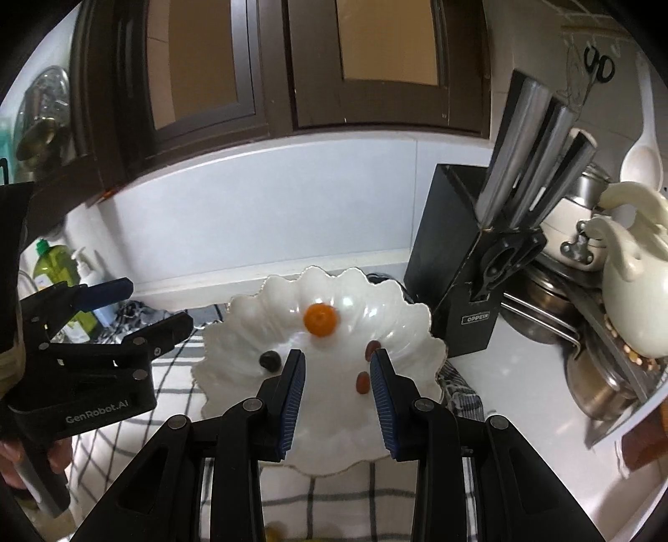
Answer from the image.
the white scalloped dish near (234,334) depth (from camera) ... 32.2 centimeters
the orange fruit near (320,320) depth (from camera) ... 34.1 centimeters
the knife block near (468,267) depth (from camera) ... 22.7 centimeters
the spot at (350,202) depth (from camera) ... 37.2 centimeters
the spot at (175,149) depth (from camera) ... 38.1 centimeters
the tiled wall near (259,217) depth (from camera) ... 36.9 centimeters
